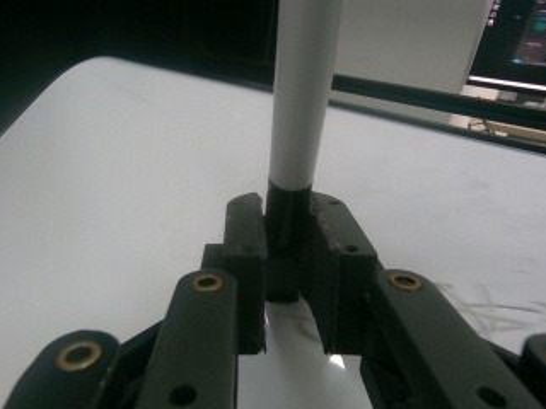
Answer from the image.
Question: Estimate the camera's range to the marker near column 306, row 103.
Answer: 7.5 centimetres

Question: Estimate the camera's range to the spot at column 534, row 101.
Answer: 122.9 centimetres

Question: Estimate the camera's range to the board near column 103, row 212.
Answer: 15.3 centimetres

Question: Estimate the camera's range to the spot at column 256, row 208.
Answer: 9.5 centimetres

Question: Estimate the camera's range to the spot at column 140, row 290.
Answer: 12.8 centimetres

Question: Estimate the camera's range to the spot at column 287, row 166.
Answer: 8.4 centimetres

